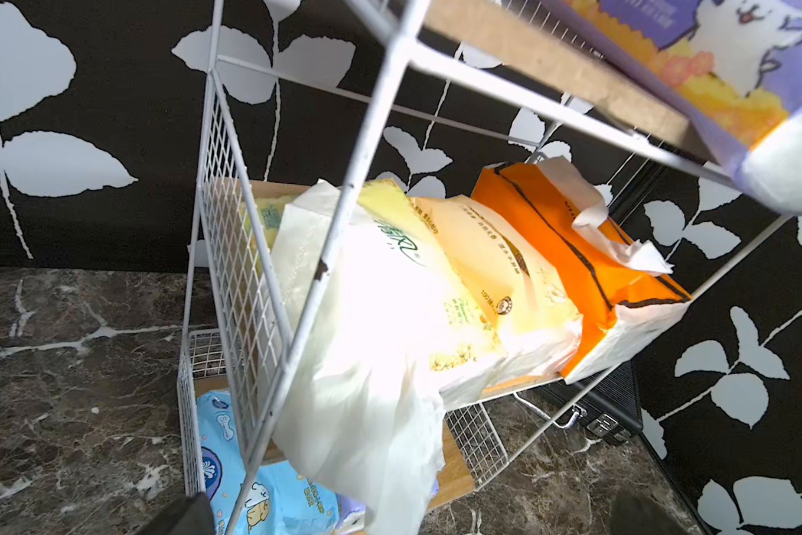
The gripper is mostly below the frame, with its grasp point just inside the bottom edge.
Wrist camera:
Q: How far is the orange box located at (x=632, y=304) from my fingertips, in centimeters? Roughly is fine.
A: ~21 centimetres.
